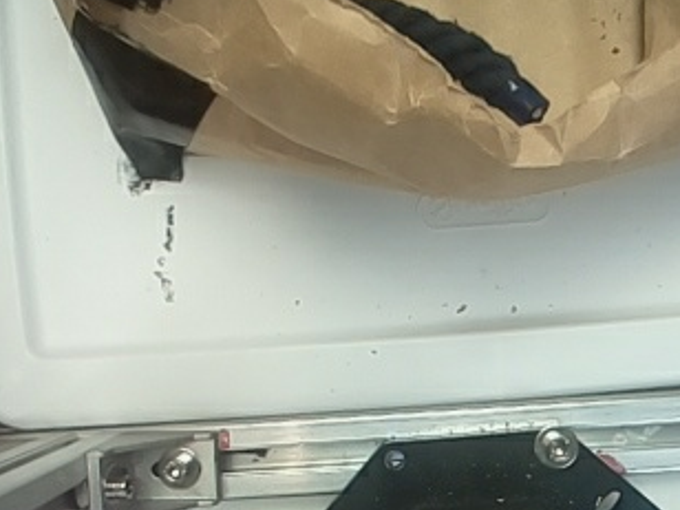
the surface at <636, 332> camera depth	0.288 m.
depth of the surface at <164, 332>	0.314 m.
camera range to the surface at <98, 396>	0.315 m.
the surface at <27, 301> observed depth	0.321 m.
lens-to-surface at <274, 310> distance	0.309 m.
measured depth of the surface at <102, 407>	0.314 m.
